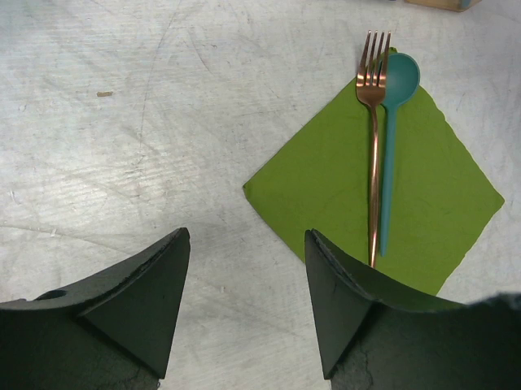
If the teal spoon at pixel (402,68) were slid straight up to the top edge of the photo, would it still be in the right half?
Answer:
Yes.
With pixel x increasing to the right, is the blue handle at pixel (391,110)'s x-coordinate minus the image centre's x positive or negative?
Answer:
Positive.
